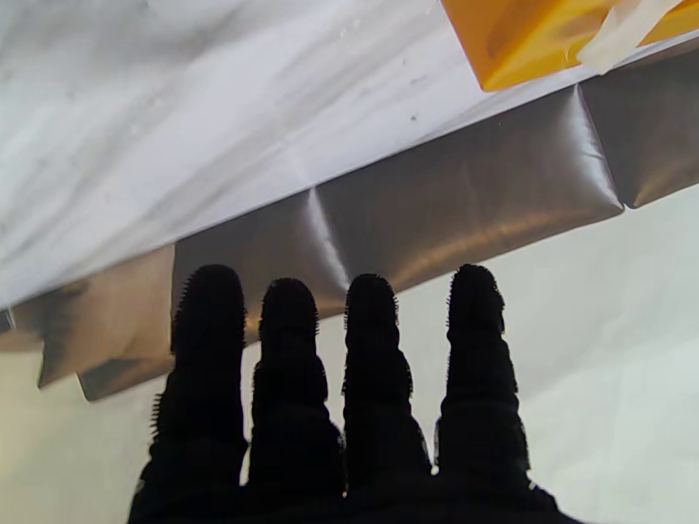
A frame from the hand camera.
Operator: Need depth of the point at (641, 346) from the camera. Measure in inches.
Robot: About 20 in from the camera.
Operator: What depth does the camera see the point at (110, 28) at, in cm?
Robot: 17 cm or so.
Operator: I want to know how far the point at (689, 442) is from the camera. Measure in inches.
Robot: The point at (689, 442) sits about 20 in away.
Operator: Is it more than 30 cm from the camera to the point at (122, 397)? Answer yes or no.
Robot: Yes.
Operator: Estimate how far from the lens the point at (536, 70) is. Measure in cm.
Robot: I'd estimate 17 cm.
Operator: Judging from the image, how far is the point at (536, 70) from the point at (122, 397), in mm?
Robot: That's roughly 597 mm.
